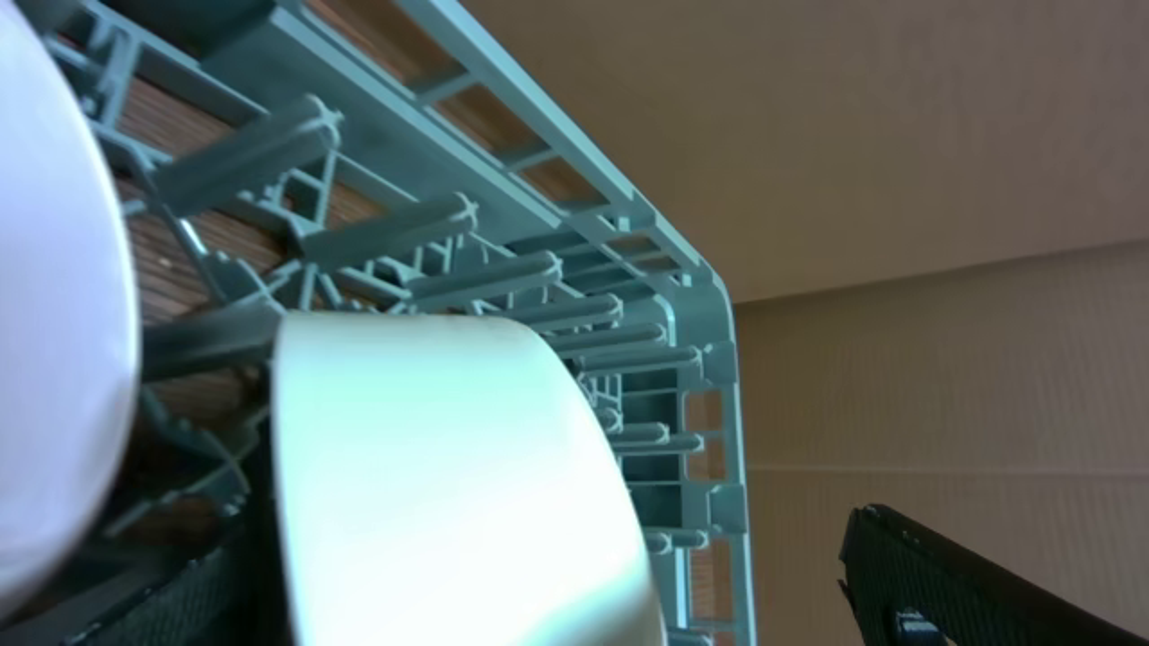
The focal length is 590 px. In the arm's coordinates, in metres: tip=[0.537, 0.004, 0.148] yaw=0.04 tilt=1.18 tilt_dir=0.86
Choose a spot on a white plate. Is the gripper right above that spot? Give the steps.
White plate: pixel (460, 530)
Where the gripper would land: (568, 534)
Offset right in the picture ≈ -0.023 m
Offset up in the picture ≈ 0.001 m
Picture right, in the arm's axes = (cos(yaw), sin(yaw)) = (cos(0.04), sin(0.04)) = (0.999, 0.040)
Picture up, in the arm's axes = (-sin(yaw), cos(yaw)) = (-0.040, 0.999)
Move = offset right × picture right + offset up × picture up = -0.023 × (0.999, 0.040) + 0.001 × (-0.040, 0.999) = (-0.023, 0.000) m
Target = tip + move = (0.537, 0.004) + (-0.023, 0.000) = (0.514, 0.004) m
Distance to move = √((-0.023)² + 0.000²) = 0.023 m
Lined up (within 0.02 m)? 0.023 ≥ 0.02, so no
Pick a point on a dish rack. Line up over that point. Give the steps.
Dish rack: pixel (433, 214)
Where the gripper would land: (568, 534)
Offset right in the picture ≈ 0.030 m (measured in the arm's xy plane; from this camera angle, the point appears left of the landing spot)
Offset up in the picture ≈ 0.090 m
Picture right, in the arm's axes = (cos(yaw), sin(yaw)) = (cos(0.04), sin(0.04)) = (0.999, 0.040)
Picture up, in the arm's axes = (-sin(yaw), cos(yaw)) = (-0.040, 0.999)
Move = offset right × picture right + offset up × picture up = 0.030 × (0.999, 0.040) + 0.090 × (-0.040, 0.999) = (0.026, 0.091) m
Target = tip + move = (0.537, 0.004) + (0.026, 0.091) = (0.563, 0.095) m
Distance to move = √(0.026² + 0.091²) = 0.095 m
Already lined up (within 0.02 m)? 0.095 ≥ 0.02, so no
